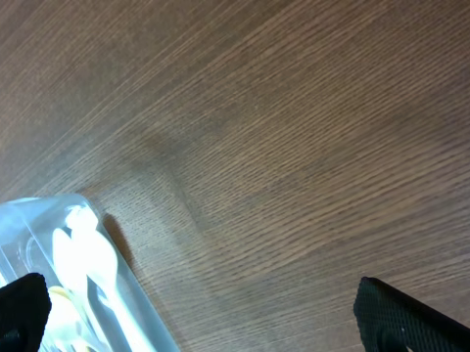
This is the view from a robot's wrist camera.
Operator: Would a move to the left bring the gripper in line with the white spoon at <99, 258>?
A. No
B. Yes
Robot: B.
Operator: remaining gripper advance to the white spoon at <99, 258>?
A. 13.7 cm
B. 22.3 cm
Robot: A.
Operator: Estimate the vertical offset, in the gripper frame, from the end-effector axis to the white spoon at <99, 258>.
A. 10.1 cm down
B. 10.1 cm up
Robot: A.
